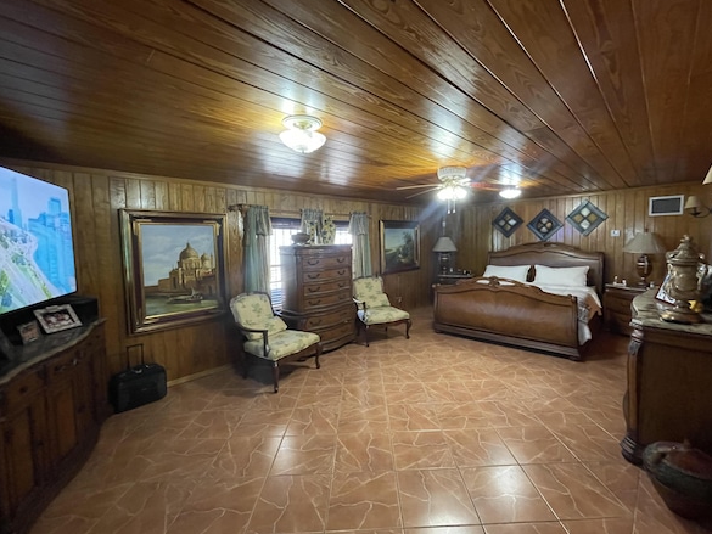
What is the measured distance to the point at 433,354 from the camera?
420cm

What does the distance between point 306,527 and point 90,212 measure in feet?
10.7

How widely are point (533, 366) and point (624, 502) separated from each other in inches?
78.1

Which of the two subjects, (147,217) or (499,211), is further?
(499,211)

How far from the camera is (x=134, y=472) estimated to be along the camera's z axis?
226 cm

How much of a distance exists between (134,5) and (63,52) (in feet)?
1.69

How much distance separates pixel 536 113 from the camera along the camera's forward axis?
1898 millimetres

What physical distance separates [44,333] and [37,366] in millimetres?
570

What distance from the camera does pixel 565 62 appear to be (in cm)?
134

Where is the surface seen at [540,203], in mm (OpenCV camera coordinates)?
(3506, -1196, 5794)

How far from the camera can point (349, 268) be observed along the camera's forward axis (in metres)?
4.68

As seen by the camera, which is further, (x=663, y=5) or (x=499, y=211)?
(x=499, y=211)

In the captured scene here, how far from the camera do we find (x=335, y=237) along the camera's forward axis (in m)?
5.24

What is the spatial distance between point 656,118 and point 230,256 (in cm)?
421

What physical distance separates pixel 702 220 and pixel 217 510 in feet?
21.7

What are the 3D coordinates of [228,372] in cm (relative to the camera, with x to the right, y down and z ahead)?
(-154, 129, 392)

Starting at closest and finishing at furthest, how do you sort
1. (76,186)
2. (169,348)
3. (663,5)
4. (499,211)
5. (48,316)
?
(663,5), (48,316), (76,186), (169,348), (499,211)

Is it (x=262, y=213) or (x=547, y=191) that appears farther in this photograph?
(x=547, y=191)

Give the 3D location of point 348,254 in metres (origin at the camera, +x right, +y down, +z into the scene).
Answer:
(-0.09, -0.18, 4.66)

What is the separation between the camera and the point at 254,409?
303cm

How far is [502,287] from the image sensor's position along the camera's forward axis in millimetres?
4305

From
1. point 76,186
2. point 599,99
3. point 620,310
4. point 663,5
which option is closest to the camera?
point 663,5

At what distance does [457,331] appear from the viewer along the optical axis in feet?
16.0
